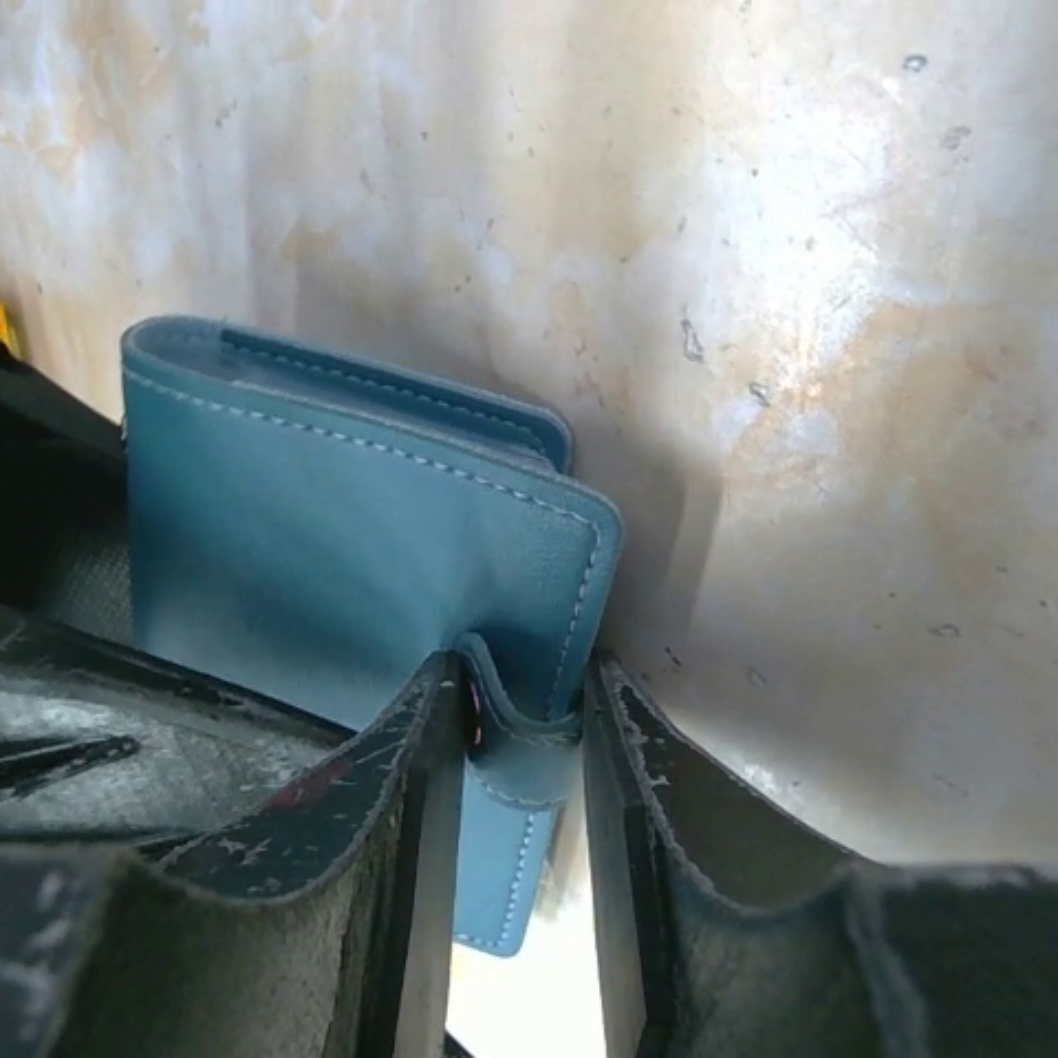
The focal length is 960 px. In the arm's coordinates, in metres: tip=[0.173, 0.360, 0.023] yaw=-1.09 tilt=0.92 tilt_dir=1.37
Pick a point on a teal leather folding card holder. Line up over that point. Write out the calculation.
Teal leather folding card holder: pixel (366, 523)
Going straight down, the gripper lands at: (526, 666)
Gap right in the picture ≈ -0.013 m
Gap up in the picture ≈ 0.025 m
Picture right, in the arm's axes = (cos(yaw), sin(yaw)) = (cos(-1.09), sin(-1.09)) = (0.462, -0.887)
Picture up, in the arm's axes = (-sin(yaw), cos(yaw)) = (0.887, 0.462)
Move = gap right × picture right + gap up × picture up = -0.013 × (0.462, -0.887) + 0.025 × (0.887, 0.462) = (0.016, 0.023) m
Target = tip + move = (0.173, 0.360) + (0.016, 0.023) = (0.189, 0.383) m
Length of the move = √(0.016² + 0.023²) = 0.028 m
Lined up before moving (within 0.02 m)? 0.028 ≥ 0.02, so no
